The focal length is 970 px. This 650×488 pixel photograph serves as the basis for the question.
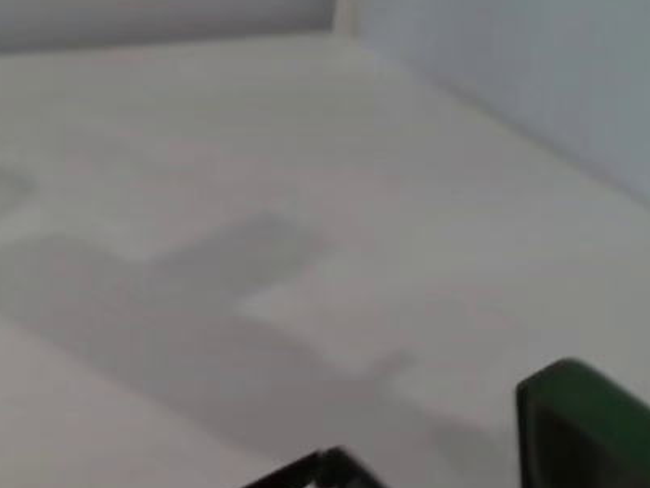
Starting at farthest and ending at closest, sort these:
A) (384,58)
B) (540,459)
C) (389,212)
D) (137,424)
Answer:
1. (384,58)
2. (389,212)
3. (137,424)
4. (540,459)

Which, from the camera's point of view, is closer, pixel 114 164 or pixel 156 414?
pixel 156 414

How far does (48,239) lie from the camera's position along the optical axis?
1.394 ft

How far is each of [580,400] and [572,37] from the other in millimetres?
336

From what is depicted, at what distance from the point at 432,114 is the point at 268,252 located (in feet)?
0.675

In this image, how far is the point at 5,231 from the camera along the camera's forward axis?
42.9 cm

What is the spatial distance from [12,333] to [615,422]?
0.229m

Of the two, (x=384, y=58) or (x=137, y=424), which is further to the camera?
(x=384, y=58)

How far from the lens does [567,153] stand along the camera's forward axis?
53.8 centimetres

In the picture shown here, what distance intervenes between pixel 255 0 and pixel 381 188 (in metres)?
0.260

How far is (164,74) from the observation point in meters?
0.613

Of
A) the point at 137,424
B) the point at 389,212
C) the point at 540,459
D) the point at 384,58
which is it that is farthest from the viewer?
the point at 384,58

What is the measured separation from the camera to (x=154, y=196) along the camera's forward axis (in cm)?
46.8

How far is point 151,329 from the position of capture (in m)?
0.369

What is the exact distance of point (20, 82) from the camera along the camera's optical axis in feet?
1.894

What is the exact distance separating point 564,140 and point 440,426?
25.4 cm

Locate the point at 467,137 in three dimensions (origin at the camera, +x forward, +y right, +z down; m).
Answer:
(0.568, 0.082, -0.062)

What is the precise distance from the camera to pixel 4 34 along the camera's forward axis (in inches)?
24.40

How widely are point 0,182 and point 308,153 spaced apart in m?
0.162

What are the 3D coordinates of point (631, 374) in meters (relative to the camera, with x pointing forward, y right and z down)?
(0.368, 0.114, 0.049)

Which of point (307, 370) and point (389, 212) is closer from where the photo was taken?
point (307, 370)

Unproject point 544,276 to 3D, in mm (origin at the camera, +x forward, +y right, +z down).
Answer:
(428, 95, 14)

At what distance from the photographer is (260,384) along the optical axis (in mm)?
345
